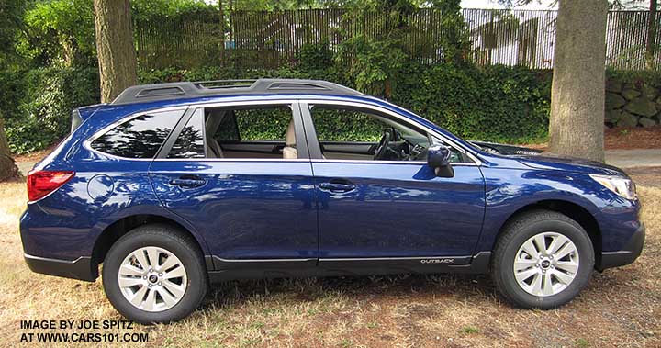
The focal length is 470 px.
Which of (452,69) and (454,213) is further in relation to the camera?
(452,69)

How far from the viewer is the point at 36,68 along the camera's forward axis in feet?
46.4

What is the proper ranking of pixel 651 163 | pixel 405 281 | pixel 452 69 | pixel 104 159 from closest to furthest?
pixel 104 159 → pixel 405 281 → pixel 651 163 → pixel 452 69

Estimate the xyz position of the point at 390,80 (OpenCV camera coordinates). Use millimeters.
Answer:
(1613, -2511, 12711)

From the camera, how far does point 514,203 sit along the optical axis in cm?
350

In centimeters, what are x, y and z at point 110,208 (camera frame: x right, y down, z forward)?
(-152, 24, 328)

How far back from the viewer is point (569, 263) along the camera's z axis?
3.56 meters

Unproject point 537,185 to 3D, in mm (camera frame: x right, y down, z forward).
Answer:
(1536, 82, 3516)

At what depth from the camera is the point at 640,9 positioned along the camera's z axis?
14914mm

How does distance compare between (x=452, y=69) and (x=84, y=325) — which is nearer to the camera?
(x=84, y=325)

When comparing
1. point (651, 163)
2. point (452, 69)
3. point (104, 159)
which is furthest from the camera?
point (452, 69)

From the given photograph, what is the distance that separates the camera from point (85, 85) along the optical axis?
13594 millimetres

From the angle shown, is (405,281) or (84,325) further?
(405,281)

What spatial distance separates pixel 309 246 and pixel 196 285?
86 cm

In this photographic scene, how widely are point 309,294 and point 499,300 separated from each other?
1521mm

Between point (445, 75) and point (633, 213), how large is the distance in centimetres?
1025

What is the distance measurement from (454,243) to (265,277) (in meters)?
1.43

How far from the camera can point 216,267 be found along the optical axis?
11.3 feet

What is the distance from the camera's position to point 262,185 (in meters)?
3.36

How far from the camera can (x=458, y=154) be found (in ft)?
11.8

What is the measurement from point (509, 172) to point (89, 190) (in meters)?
3.01

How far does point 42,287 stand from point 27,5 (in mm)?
10004

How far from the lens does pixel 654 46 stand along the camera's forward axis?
575 inches
